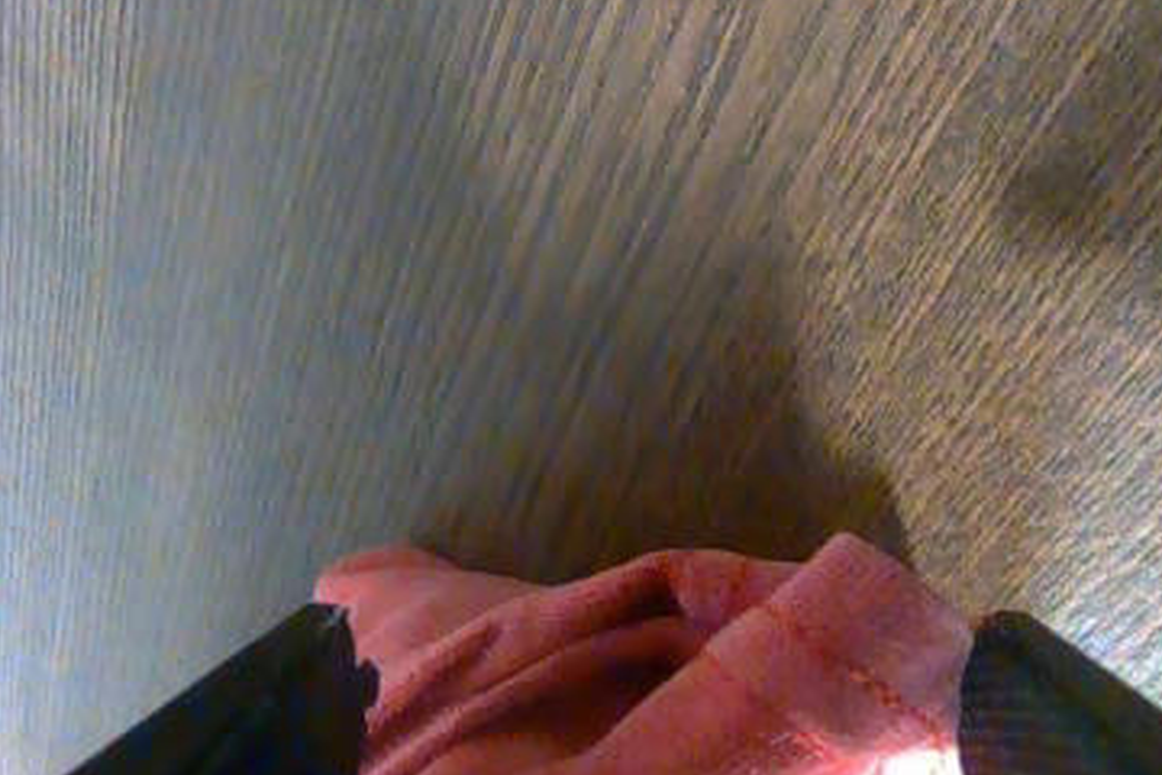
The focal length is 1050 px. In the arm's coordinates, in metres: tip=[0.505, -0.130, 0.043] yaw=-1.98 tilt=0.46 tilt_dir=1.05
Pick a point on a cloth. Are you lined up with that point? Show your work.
Cloth: at (685, 705)
Where the gripper would land: (680, 630)
Gap right in the picture ~ 0.003 m
Gap up in the picture ~ -0.004 m
Picture right, in the arm's axes = (cos(yaw), sin(yaw)) = (cos(-1.98), sin(-1.98)) = (-0.398, -0.917)
Picture up, in the arm's axes = (-sin(yaw), cos(yaw)) = (0.917, -0.398)
Move = gap right * picture right + gap up * picture up = 0.003 * (-0.398, -0.917) + (-0.004) * (0.917, -0.398) = (-0.005, -0.001) m
Goal = tip + move = (0.505, -0.130) + (-0.005, -0.001) = (0.500, -0.131) m
Distance to move = sqrt((-0.005)**2 + (-0.001)**2) = 0.005 m
Lined up (within 0.02 m)? 0.005 < 0.02, so yes
